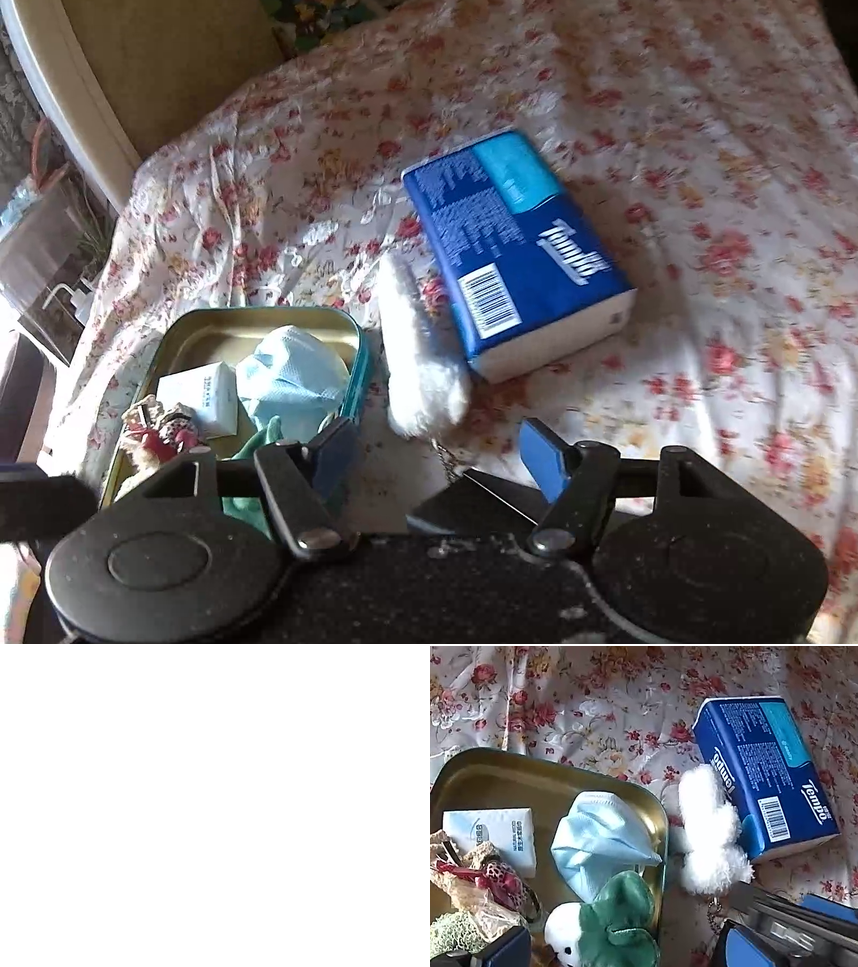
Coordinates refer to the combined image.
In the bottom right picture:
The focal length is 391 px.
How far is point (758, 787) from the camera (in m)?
0.33
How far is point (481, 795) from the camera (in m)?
0.33
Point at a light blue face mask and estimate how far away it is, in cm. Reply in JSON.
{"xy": [599, 841], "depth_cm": 29.7}
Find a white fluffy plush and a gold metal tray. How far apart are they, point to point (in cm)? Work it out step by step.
White fluffy plush: pixel (707, 841), depth ≈ 31.7 cm
Gold metal tray: pixel (482, 777), depth ≈ 33.3 cm
Gap across the image ≈ 20.6 cm
Depth gap = 33.3 - 31.7 = 1.6 cm
Straight-line distance = sqrt(gap across the image^2 + depth gap^2) = sqrt(20.6^2 + 1.6^2) = 20.7 cm
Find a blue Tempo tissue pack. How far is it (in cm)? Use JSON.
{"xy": [769, 773], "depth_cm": 33.2}
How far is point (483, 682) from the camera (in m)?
0.35
